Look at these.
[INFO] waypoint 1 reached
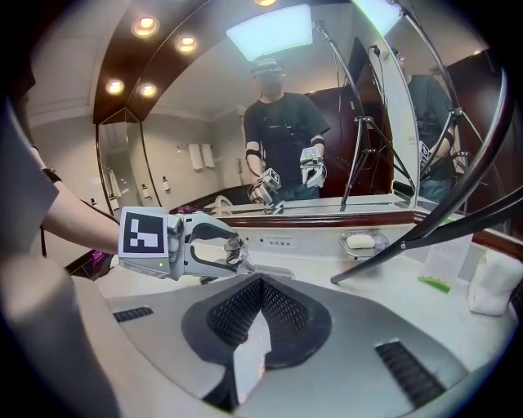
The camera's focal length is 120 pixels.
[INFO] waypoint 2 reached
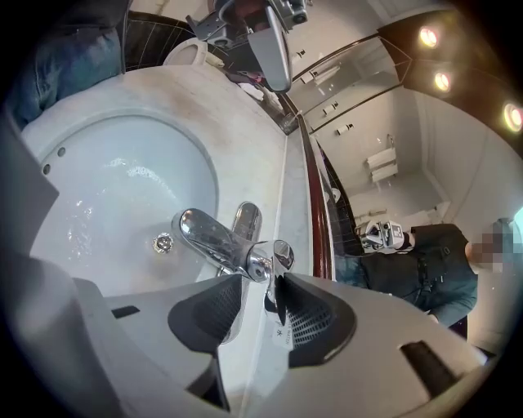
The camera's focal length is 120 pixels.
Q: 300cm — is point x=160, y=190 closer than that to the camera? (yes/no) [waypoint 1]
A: yes
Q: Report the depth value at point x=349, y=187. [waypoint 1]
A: about 36.0cm
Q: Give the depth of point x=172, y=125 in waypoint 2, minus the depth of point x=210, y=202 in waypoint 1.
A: -149.2cm
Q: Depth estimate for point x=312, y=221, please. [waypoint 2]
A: about 24.4cm
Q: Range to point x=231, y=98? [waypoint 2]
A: about 38.8cm
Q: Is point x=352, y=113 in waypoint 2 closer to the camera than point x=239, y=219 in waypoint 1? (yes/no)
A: no
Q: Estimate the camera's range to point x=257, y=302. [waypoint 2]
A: about 20.7cm
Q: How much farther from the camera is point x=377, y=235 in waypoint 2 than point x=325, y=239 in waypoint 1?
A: 5.6cm
